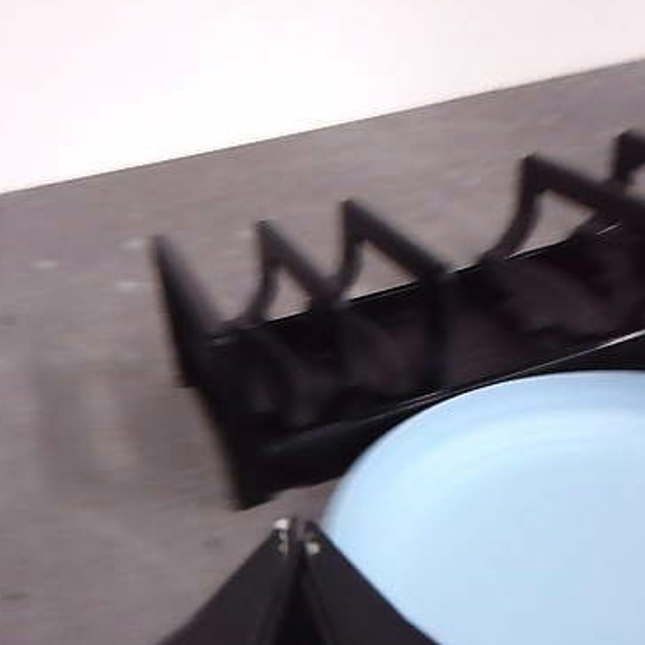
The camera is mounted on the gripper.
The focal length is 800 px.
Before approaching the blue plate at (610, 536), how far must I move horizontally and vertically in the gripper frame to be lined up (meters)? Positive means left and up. -0.112, -0.082
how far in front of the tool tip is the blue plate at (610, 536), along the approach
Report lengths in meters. 0.149
